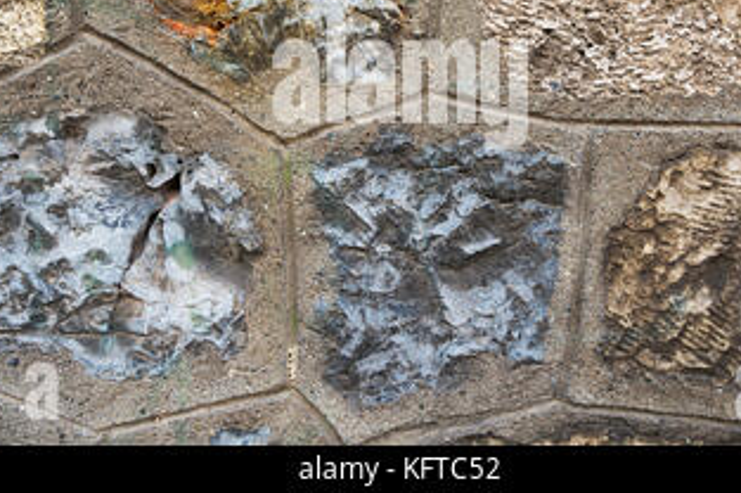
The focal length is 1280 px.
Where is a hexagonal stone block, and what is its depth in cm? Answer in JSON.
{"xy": [86, 240], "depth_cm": 111.2}
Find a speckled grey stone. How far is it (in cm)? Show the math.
Position in the image: (436, 259)
Opposite edges: (349, 392), (507, 152)
Size in the image = sqrt((507 - 349)^2 + (392 - 152)^2) = 287 px
Physical size: about 25.1 cm
Distance from the camera = focal length * physical size / size in the image = 1280 * 25.1 / 287 = 111.9 cm
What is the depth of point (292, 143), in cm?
110.8
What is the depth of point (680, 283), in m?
1.13
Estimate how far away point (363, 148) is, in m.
1.11
